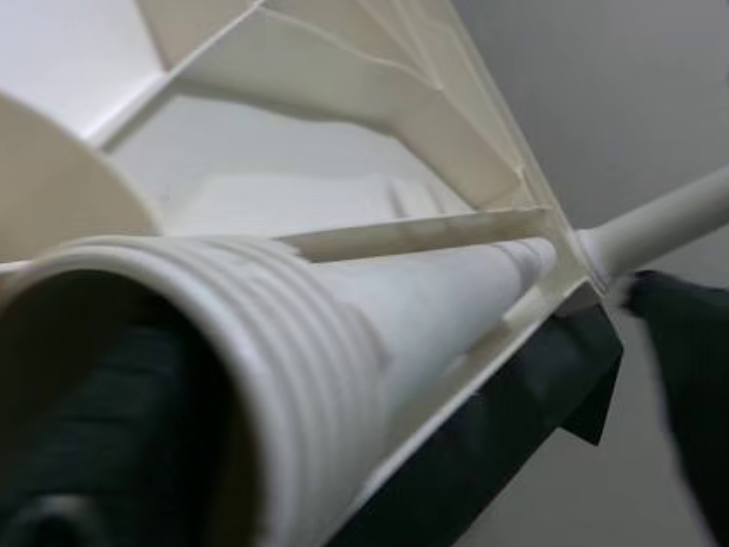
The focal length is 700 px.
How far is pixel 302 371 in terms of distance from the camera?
0.07 m

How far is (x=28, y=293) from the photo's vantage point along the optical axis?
0.07 m

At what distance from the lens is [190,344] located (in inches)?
2.61

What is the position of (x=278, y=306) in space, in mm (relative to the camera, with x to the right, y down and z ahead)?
(-9, 4, 73)

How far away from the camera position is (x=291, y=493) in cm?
6.8

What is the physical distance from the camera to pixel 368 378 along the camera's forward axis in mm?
84

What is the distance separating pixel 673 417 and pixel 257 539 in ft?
0.18

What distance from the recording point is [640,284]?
10.2 cm

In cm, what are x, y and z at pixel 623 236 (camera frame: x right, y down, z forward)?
(17.7, -2.5, 47.1)

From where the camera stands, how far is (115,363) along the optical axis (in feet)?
0.21

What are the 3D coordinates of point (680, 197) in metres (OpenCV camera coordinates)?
(0.218, -0.052, 0.472)

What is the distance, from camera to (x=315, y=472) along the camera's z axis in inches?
2.79

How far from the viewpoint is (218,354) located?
0.07 metres
